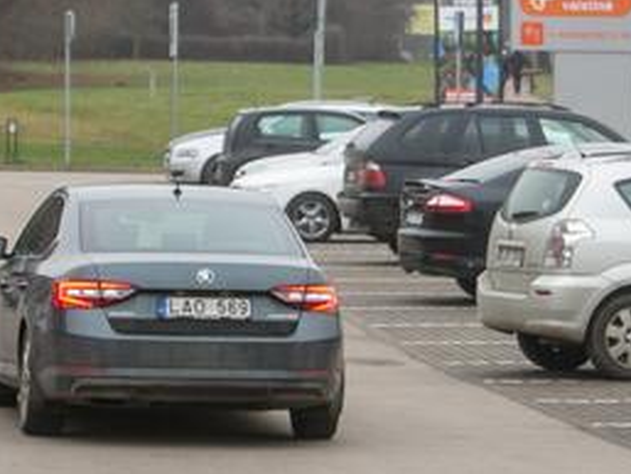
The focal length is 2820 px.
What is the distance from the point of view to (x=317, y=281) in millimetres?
15419

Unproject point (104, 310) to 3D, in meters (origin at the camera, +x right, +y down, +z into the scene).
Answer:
(-1.13, 0.39, 15.10)

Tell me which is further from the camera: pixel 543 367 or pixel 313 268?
pixel 543 367

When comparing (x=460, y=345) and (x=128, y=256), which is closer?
(x=128, y=256)

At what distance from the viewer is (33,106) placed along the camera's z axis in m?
77.2

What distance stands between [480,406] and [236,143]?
23.0 meters

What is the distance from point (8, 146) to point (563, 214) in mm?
41747

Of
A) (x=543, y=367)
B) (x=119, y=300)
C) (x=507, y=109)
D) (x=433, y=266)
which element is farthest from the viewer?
(x=507, y=109)

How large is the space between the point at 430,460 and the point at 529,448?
38.9 inches

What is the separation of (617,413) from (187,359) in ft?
13.8

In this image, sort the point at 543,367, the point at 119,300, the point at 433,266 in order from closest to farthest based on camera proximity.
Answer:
the point at 119,300 → the point at 543,367 → the point at 433,266

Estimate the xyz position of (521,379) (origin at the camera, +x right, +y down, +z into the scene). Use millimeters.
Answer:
(1545, 1067, 21073)

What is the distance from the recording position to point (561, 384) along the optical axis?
67.8ft

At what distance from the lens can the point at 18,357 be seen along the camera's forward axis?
1626 centimetres

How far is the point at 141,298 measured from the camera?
1511cm

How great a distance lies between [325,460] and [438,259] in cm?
1111

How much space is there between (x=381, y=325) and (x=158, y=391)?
11.0 m

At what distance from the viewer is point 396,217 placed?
3130 centimetres

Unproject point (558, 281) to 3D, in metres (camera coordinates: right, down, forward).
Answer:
(1.76, 0.32, 20.30)

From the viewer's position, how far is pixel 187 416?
1740cm

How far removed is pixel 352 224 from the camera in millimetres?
32504

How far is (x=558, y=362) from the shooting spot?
21733mm
